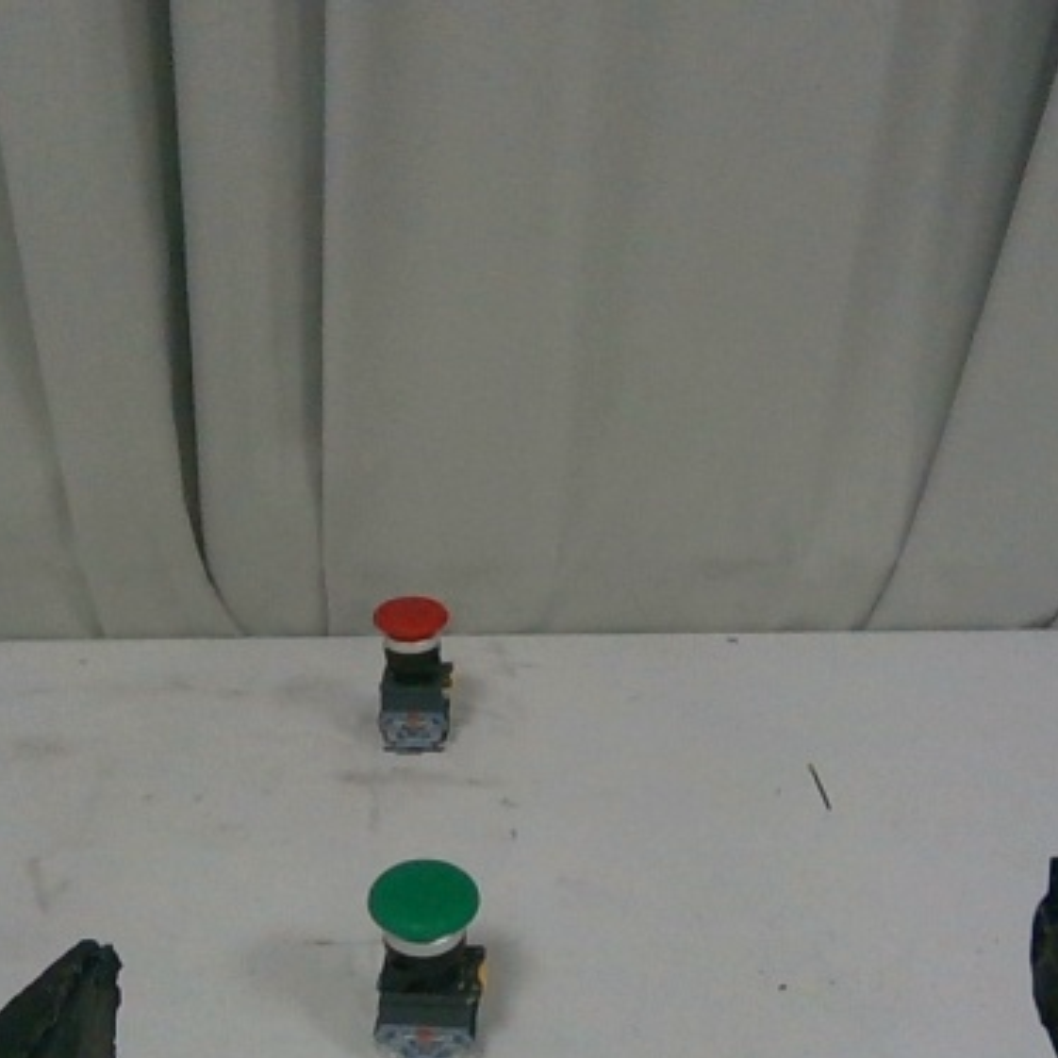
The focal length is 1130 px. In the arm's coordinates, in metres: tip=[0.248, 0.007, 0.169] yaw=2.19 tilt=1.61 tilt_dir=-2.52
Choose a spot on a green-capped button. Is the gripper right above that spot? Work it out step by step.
Green-capped button: pixel (425, 898)
Where the gripper would land: below the picture
Error right in the picture ≈ -0.019 m
Error up in the picture ≈ 0.232 m
Picture right, in the arm's axes = (cos(yaw), sin(yaw)) = (cos(2.19), sin(2.19)) = (-0.580, 0.814)
Picture up, in the arm's axes = (-sin(yaw), cos(yaw)) = (-0.814, -0.580)
Move = error right * picture right + error up * picture up = -0.019 * (-0.580, 0.814) + 0.232 * (-0.814, -0.580) = (-0.178, -0.150) m
Target = tip + move = (0.248, 0.007) + (-0.178, -0.150) = (0.070, -0.143) m
Distance to move = sqrt((-0.178)^2 + (-0.150)^2) = 0.233 m
Lined up (within 0.02 m)? 0.233 >= 0.02, so no
